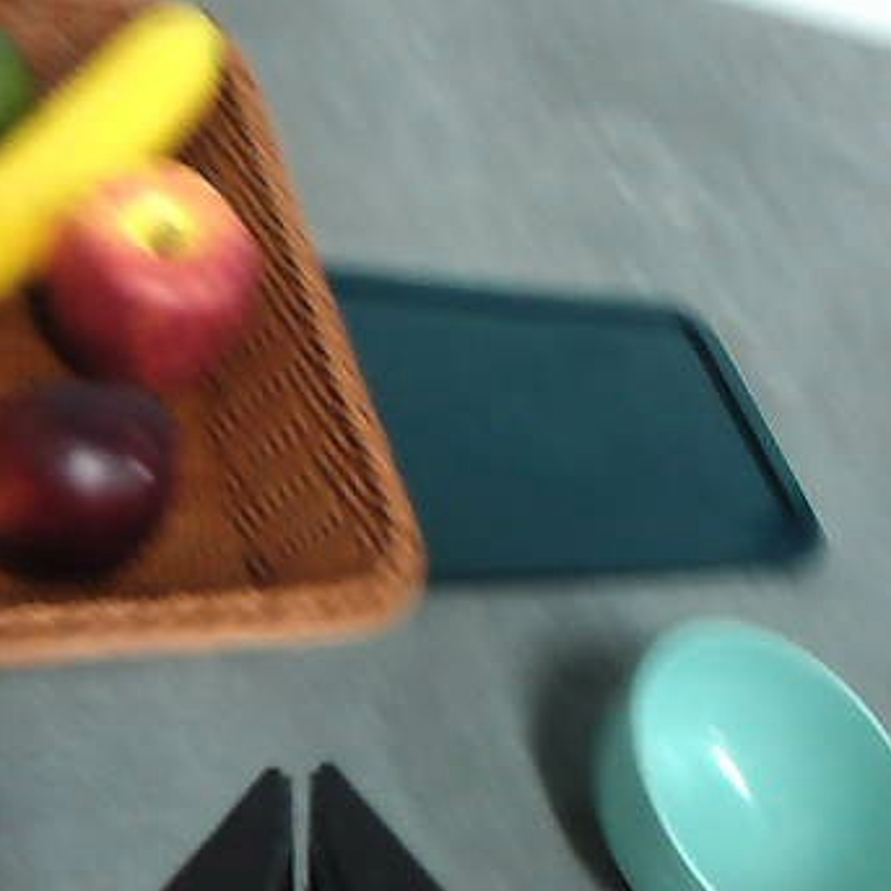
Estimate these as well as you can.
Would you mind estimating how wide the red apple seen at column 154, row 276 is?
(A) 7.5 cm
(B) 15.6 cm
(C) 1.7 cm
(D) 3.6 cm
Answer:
(A)
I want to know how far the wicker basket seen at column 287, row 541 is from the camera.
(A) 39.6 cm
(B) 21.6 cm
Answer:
(A)
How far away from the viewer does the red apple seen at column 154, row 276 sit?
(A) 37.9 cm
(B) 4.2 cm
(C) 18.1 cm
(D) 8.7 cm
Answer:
(A)
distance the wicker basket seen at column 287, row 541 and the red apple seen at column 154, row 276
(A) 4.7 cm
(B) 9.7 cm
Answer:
(B)
